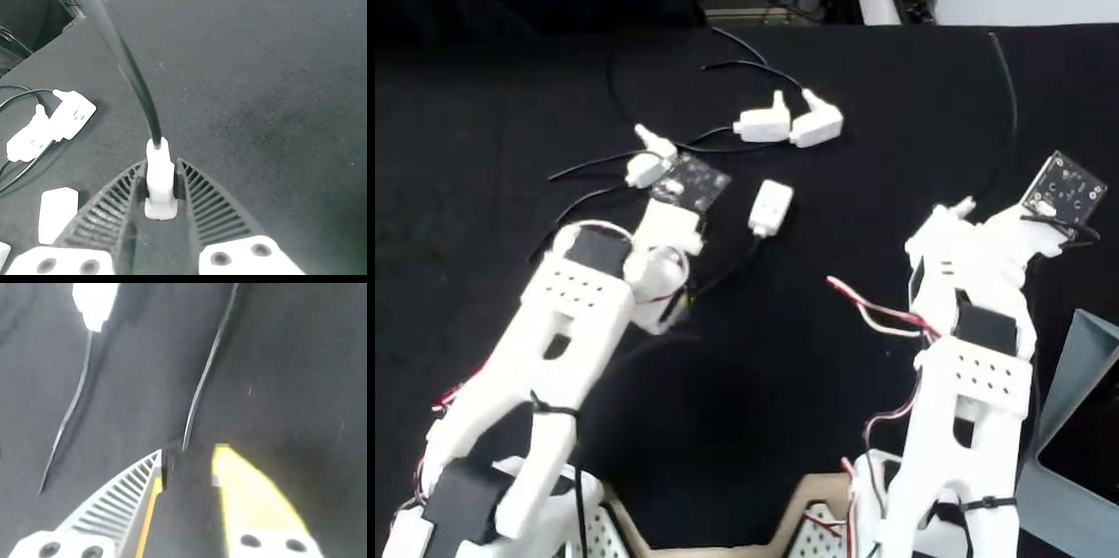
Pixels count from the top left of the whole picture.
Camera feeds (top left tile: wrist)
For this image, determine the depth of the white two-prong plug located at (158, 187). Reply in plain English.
The white two-prong plug located at (158, 187) is at a depth of 12.3 centimetres.
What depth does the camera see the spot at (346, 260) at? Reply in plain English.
The camera's distance to the spot at (346, 260) comes out to 17.7 centimetres.
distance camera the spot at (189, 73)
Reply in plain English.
The picture puts the spot at (189, 73) at a depth of 27.6 centimetres.
